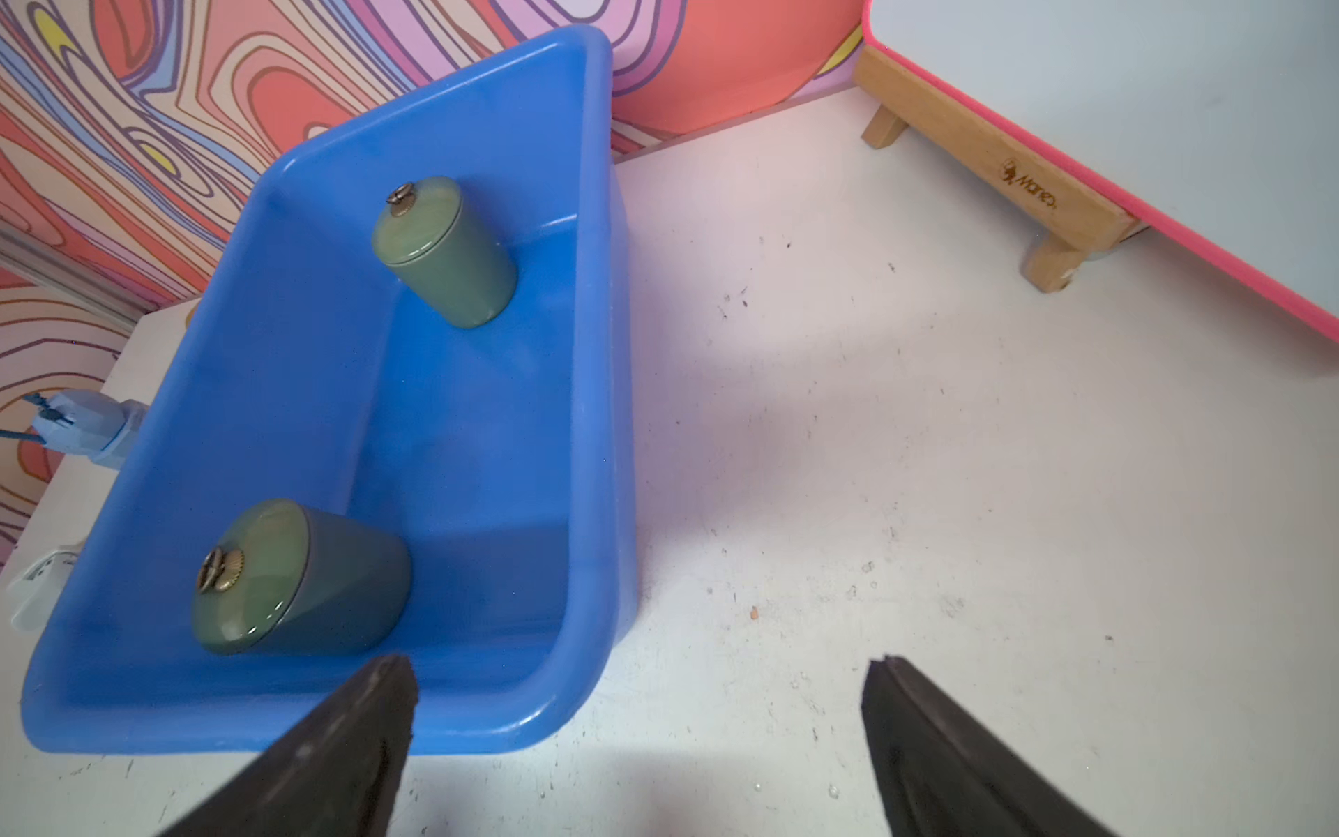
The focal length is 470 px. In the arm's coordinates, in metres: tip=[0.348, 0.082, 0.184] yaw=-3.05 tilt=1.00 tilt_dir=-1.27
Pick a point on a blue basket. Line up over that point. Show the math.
Blue basket: pixel (434, 431)
Where the gripper would land: (748, 691)
Gap right in the image ≈ -0.237 m
Gap up in the image ≈ 0.171 m
Image right, in the arm's axes = (cos(yaw), sin(yaw)) = (cos(-3.05), sin(-3.05)) = (-0.996, -0.091)
Image up, in the arm's axes = (-sin(yaw), cos(yaw)) = (0.091, -0.996)
Move = gap right × image right + gap up × image up = -0.237 × (-0.996, -0.091) + 0.171 × (0.091, -0.996) = (0.252, -0.149) m
Target = tip + move = (0.348, 0.082) + (0.252, -0.149) = (0.600, -0.067) m
Distance to move = √(0.252² + (-0.149)²) = 0.293 m
Lined up before moving (within 0.02 m)? 0.293 ≥ 0.02, so no
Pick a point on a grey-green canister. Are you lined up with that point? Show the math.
Grey-green canister: pixel (434, 242)
Where the gripper would land: (748, 691)
Gap right in the image ≈ -0.195 m
Gap up in the image ≈ 0.269 m
Image right, in the arm's axes = (cos(yaw), sin(yaw)) = (cos(-3.05), sin(-3.05)) = (-0.996, -0.091)
Image up, in the arm's axes = (-sin(yaw), cos(yaw)) = (0.091, -0.996)
Move = gap right × image right + gap up × image up = -0.195 × (-0.996, -0.091) + 0.269 × (0.091, -0.996) = (0.219, -0.250) m
Target = tip + move = (0.348, 0.082) + (0.219, -0.250) = (0.567, -0.168) m
Distance to move = √(0.219² + (-0.250)²) = 0.332 m
Lined up (within 0.02 m)? 0.332 ≥ 0.02, so no
